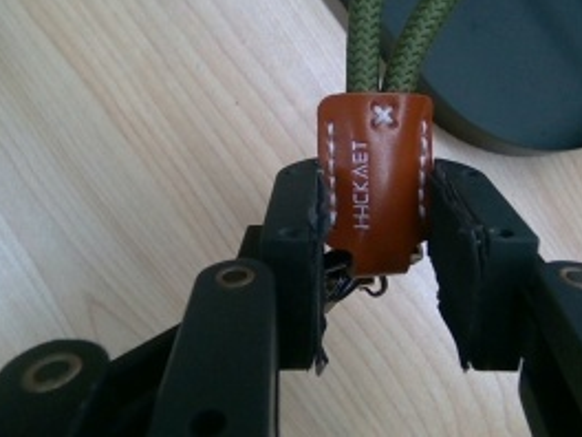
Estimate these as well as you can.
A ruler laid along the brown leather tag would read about 4 cm.
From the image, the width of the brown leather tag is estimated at 2 cm.
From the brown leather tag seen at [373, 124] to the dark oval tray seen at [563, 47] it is 21 cm.
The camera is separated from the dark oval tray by 26 cm.
